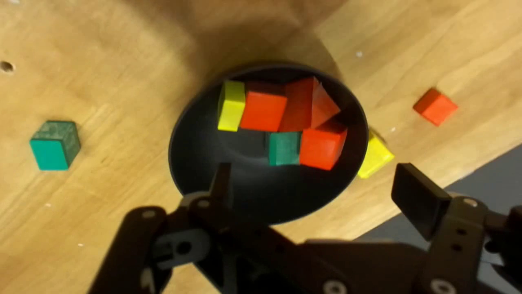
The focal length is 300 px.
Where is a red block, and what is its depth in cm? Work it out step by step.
Pixel: (322, 147)
Opposite edges: (300, 146), (341, 150)
Size in pixels = sqrt((341 - 300)^2 + (150 - 146)^2) = 41 px
Physical size: about 3.8 cm
Distance = focal length * physical size / size in pixels = 300 * 3.8 / 41 = 27.8 cm
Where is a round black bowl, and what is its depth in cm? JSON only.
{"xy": [195, 163], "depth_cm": 29.4}
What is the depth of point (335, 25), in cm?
26.3
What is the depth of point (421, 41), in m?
0.284
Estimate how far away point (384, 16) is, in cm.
26.5
